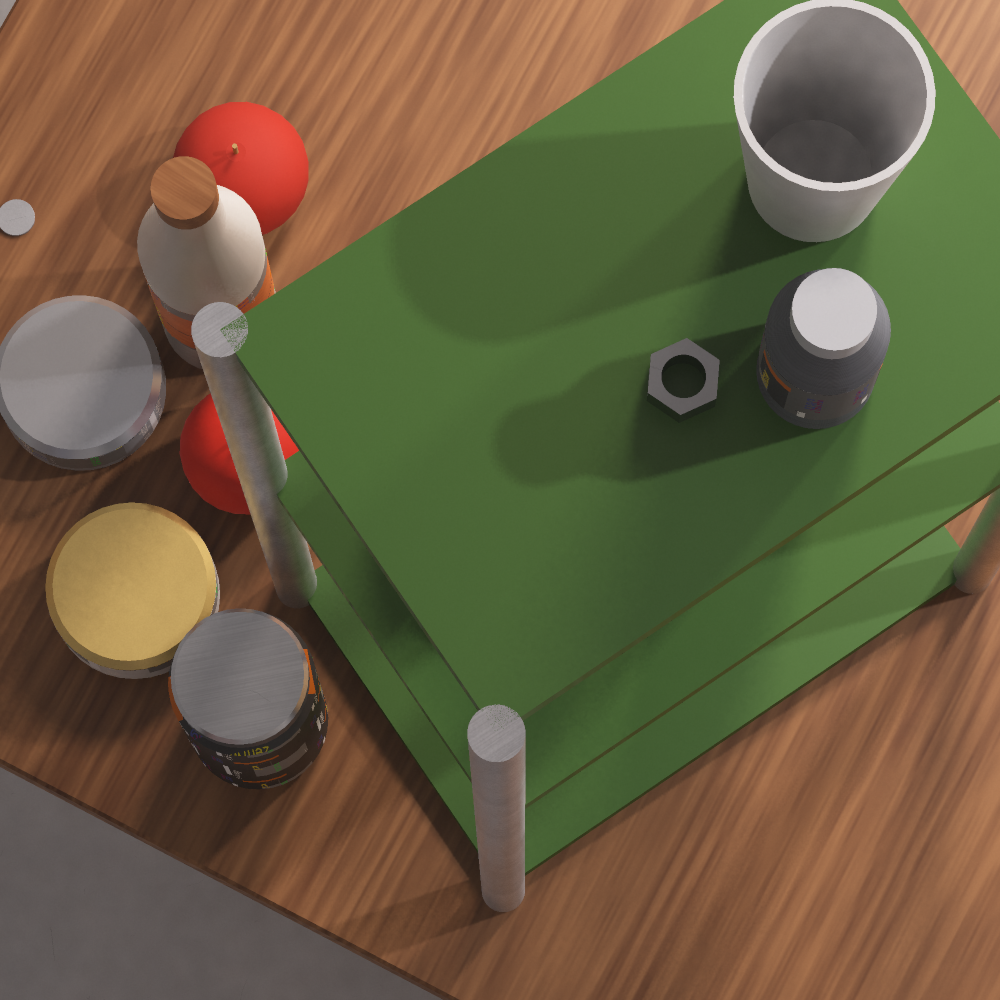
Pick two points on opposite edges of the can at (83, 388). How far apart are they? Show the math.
Real size ≈ 8.8 cm
Endpoints: (83, 295), (83, 470)
Size in pixels = 470 - 295 = 175 px
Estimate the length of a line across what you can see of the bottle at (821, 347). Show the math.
Real size ≈ 4.4 cm
Endpoints: (764, 330), (881, 365)
Size in pixels = √((881 - 764)² + (365 - 330)²) = 122 px
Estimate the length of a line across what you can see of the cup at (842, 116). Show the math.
Real size ≈ 7.0 cm
Endpoints: (739, 134), (934, 101)
Size in pixels = √((934 - 739)² + (134 - 101)²) = 198 px
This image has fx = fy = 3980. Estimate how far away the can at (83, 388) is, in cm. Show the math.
Distance = focal length · real size / size in pixels = 3980 · 8.8 / 175 = 200.1 cm
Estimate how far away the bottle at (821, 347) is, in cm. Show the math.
Distance = focal length · real size / size in pixels = 3980 · 4.4 / 122 = 143.5 cm
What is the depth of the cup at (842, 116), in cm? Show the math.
Distance = focal length · real size / size in pixels = 3980 · 7.0 / 198 = 140.7 cm
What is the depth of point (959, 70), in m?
2.065
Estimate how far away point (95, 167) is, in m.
2.056
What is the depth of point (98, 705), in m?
1.998
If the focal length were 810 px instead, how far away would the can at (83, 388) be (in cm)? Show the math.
Distance = focal length · real size / size in pixels = 810 · 8.8 / 175 = 40.7 cm
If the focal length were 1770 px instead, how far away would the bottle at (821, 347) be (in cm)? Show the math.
Distance = focal length · real size / size in pixels = 1770 · 4.4 / 122 = 63.8 cm
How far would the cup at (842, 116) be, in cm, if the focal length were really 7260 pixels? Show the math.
Distance = focal length · real size / size in pixels = 7260 · 7.0 / 198 = 256.7 cm
